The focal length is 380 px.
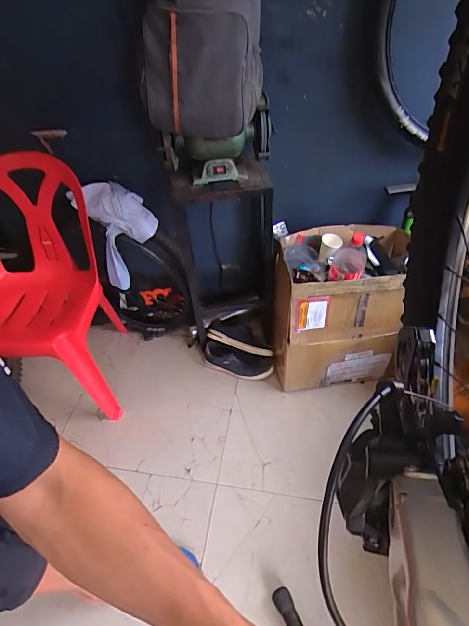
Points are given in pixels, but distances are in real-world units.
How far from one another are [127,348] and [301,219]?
2.868ft

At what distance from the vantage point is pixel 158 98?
2.980 ft

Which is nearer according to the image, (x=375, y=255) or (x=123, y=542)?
(x=123, y=542)

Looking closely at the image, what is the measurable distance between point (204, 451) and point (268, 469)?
0.221 m

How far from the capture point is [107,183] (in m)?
1.237

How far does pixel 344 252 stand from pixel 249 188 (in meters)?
0.324

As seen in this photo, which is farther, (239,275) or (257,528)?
(239,275)

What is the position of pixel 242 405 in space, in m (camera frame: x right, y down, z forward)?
(0.028, 0.331, 1.349)

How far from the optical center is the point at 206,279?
1567 millimetres

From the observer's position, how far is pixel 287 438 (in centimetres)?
125.4

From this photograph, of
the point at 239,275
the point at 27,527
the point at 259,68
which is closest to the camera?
the point at 27,527

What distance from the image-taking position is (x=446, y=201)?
1.243 ft

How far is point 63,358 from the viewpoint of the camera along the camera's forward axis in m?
1.097

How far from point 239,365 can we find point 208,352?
12.9cm

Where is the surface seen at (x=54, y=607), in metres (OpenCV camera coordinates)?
(-0.476, 0.777, 0.999)

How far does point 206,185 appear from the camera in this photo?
110.4 centimetres

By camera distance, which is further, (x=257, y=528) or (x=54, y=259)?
(x=54, y=259)

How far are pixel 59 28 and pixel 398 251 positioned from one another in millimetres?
1157

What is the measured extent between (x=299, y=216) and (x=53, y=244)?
0.852m

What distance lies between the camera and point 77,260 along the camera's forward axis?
129.9 cm

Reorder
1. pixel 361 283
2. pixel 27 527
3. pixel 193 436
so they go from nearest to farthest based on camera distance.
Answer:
pixel 27 527 < pixel 361 283 < pixel 193 436

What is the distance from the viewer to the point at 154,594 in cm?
32.2

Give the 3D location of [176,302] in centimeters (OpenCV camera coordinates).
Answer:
(-24.2, -4.6, 158.8)
